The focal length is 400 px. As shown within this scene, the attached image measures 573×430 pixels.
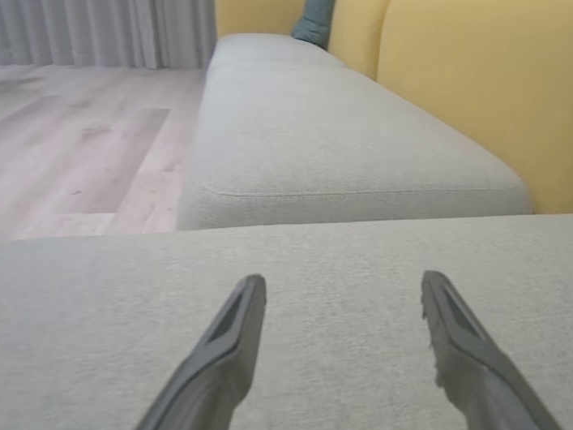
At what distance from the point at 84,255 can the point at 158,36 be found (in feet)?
11.54

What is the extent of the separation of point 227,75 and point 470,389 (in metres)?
1.27

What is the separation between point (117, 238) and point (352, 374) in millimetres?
262

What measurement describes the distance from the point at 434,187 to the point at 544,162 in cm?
23.3

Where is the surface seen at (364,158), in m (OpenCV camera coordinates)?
(0.122, -0.088, 0.619)

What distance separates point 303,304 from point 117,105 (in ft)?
7.83

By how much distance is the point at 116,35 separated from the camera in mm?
3395

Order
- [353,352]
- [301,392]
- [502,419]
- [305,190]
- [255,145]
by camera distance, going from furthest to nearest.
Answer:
[255,145] > [305,190] > [353,352] > [301,392] > [502,419]

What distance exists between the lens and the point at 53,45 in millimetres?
3397

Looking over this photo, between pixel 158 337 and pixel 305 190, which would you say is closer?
pixel 158 337

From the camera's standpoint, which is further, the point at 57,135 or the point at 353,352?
the point at 57,135

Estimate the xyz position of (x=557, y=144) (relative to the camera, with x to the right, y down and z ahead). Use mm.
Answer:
(449, -120, 613)

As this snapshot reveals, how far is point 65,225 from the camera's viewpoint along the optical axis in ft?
3.77

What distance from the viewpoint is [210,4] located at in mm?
3381

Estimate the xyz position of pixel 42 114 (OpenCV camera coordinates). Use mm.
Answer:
(-1191, -488, 2141)

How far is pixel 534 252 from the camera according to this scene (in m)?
0.33

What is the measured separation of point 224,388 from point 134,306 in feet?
0.74

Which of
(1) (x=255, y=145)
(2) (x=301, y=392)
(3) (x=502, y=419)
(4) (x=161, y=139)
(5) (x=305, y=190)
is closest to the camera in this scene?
(3) (x=502, y=419)

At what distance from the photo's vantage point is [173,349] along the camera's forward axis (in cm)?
24.0

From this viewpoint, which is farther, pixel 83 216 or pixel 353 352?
pixel 83 216

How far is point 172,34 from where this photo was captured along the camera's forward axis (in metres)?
3.45

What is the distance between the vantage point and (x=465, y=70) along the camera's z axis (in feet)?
2.95

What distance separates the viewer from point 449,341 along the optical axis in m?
0.08
